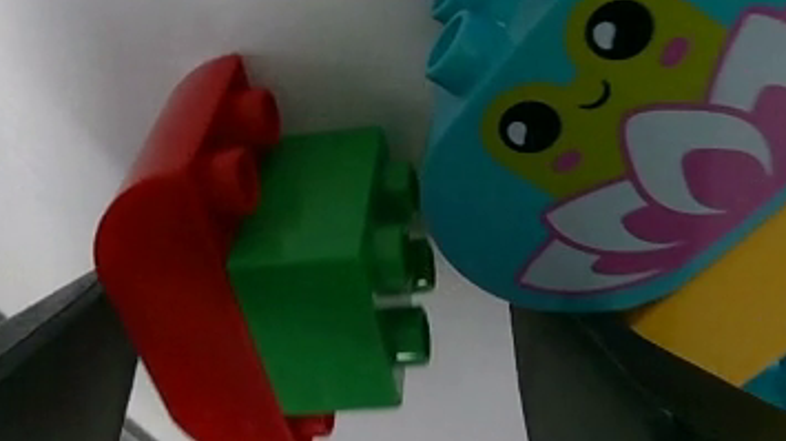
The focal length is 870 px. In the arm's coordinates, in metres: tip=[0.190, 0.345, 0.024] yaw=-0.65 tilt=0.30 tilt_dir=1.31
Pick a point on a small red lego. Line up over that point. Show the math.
Small red lego: pixel (167, 233)
Where the gripper would land: (322, 284)
Error right in the image ≈ -0.016 m
Error up in the image ≈ 0.028 m
Image right, in the arm's axes = (cos(yaw), sin(yaw)) = (cos(-0.65), sin(-0.65)) = (0.796, -0.605)
Image up, in the arm's axes = (-sin(yaw), cos(yaw)) = (0.605, 0.796)
Move = error right · image right + error up · image up = -0.016 · (0.796, -0.605) + 0.028 · (0.605, 0.796) = (0.004, 0.032) m
Target = tip + move = (0.190, 0.345) + (0.004, 0.032) = (0.194, 0.377) m
Distance to move = √(0.004² + 0.032²) = 0.032 m
Lined up before the move (within 0.02 m)? 0.032 ≥ 0.02, so no
